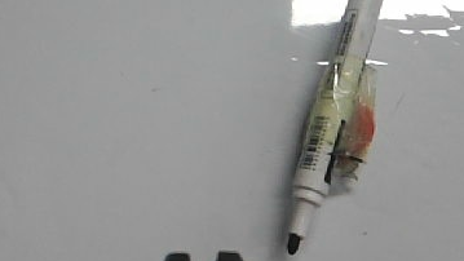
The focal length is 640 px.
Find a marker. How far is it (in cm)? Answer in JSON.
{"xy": [335, 105], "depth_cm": 26.7}
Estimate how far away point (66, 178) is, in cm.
28.6
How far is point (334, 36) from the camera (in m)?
0.31
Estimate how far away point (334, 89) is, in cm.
26.9
